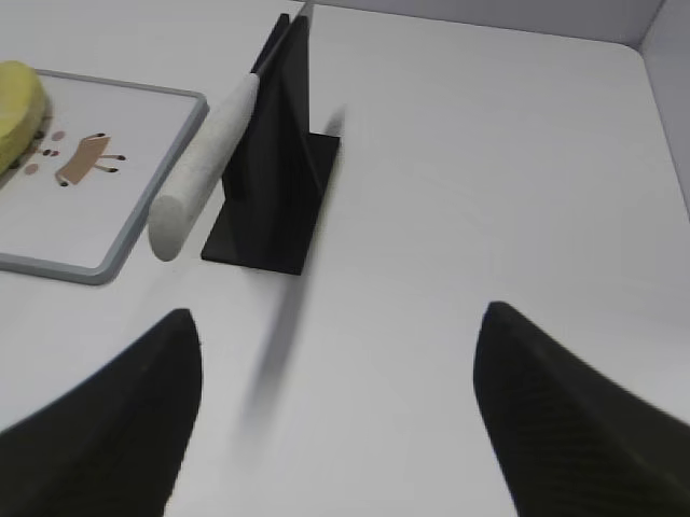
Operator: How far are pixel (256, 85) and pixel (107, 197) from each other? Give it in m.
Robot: 0.190 meters.
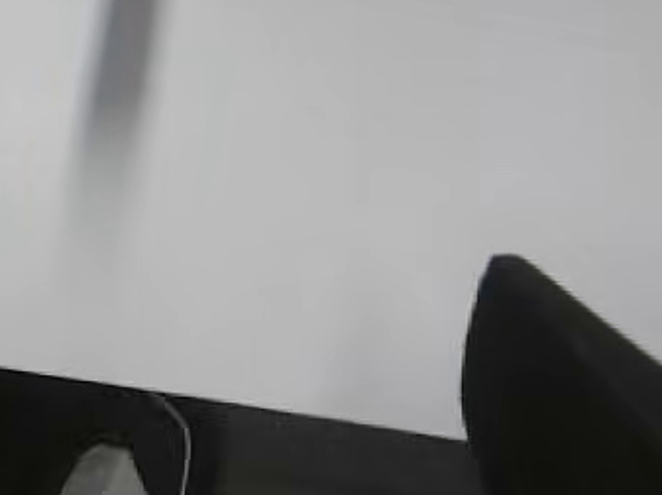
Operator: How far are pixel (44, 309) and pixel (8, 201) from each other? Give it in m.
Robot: 0.040 meters.
